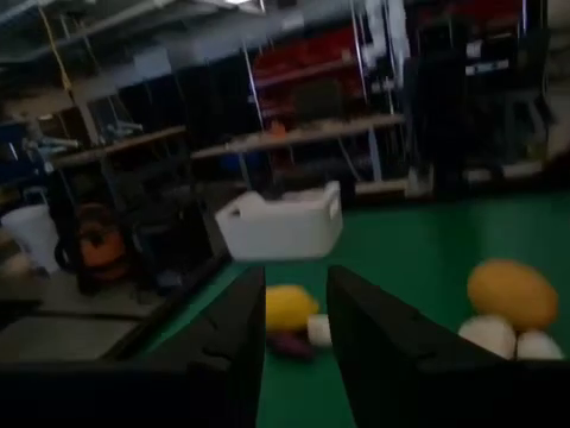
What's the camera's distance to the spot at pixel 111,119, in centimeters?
Approximately 404.9 cm

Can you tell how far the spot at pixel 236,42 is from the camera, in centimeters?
Approximately 367.3 cm

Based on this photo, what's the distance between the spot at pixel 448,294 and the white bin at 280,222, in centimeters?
Approximately 25.9 cm

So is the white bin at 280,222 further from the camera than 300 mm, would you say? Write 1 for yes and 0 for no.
1

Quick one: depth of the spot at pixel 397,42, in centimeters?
Approximately 321.2 cm

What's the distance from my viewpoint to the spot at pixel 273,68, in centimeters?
Approximately 359.3 cm

